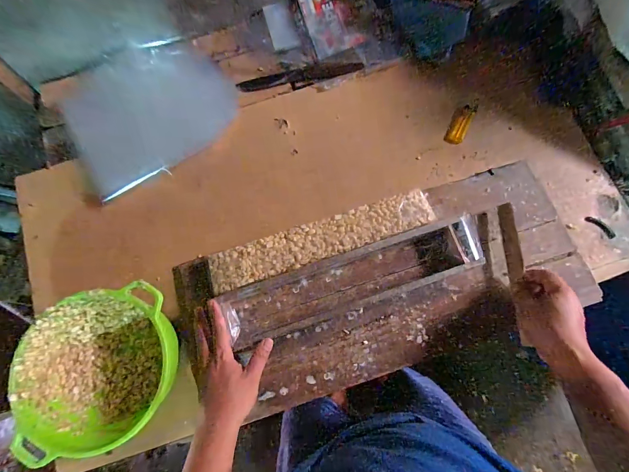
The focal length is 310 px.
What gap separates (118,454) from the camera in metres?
0.51

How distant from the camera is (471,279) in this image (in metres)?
0.50

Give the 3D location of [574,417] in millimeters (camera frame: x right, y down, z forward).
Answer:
(306, 214, 355)

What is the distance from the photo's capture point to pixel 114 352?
1.662 feet

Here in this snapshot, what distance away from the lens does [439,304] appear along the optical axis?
1.639 ft

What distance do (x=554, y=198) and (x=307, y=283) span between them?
0.45 metres

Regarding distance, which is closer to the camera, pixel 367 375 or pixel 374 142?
pixel 367 375

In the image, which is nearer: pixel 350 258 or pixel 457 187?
pixel 350 258

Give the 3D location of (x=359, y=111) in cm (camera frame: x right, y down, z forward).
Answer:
(8.8, -24.1, 60.1)

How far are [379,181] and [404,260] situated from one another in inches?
6.59

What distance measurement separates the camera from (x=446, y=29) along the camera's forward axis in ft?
1.85

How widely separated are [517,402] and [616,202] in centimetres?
39.5

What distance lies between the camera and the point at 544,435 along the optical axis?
1.227 ft

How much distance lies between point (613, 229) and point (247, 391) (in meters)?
0.64

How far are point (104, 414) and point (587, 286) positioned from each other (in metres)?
0.79

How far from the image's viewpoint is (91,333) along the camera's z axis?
19.66 inches

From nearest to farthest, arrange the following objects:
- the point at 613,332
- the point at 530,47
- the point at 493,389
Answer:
the point at 493,389
the point at 530,47
the point at 613,332

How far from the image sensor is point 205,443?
38.2 cm

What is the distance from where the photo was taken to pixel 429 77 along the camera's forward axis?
1.962 feet

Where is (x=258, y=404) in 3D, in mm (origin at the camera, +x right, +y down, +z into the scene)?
(-85, 258, 475)

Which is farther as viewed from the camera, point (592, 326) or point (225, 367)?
point (592, 326)

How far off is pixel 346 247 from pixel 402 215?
0.341 feet

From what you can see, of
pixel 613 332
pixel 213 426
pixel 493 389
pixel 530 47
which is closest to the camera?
pixel 213 426
